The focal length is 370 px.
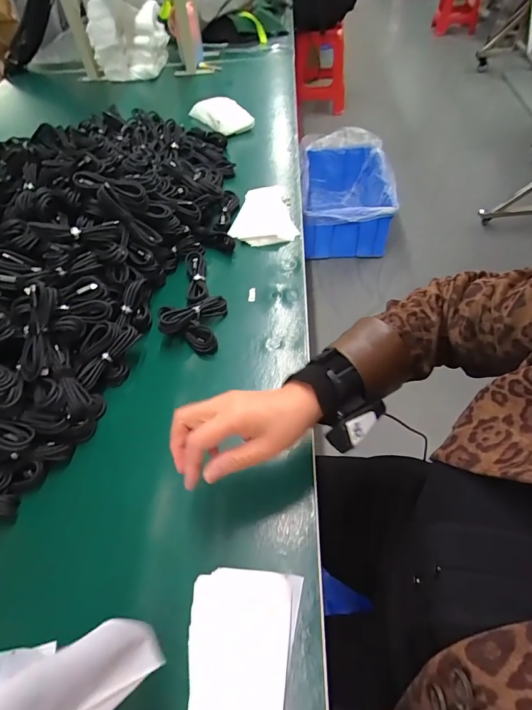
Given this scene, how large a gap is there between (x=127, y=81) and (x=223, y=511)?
1341 mm

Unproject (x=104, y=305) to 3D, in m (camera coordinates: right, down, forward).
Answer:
(-0.218, -0.067, 0.499)

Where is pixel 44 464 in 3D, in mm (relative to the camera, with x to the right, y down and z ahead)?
(-259, 129, 435)

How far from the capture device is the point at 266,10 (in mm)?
1303

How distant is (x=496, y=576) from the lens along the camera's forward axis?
0.218 meters

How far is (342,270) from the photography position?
1.689 metres

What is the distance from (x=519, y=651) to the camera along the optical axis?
18.5cm

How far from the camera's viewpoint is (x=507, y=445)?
258mm

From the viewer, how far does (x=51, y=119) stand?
1344 millimetres

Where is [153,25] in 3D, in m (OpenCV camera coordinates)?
(-0.326, -0.948, 1.069)

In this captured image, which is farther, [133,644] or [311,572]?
[311,572]

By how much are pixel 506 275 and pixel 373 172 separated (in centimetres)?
179.7

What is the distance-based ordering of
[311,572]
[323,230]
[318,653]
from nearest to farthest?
[318,653] < [311,572] < [323,230]

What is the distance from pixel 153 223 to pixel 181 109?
2.934 ft

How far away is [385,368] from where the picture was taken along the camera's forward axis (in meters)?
0.384

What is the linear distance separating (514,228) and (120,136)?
174.2 cm

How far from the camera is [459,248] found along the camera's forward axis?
1755 mm

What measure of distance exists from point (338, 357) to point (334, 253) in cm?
146.0

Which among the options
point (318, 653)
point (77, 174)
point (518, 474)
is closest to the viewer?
point (518, 474)

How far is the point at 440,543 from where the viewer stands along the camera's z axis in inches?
10.18

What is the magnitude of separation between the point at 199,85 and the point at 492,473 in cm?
138.3

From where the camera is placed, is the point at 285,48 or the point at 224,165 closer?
the point at 224,165
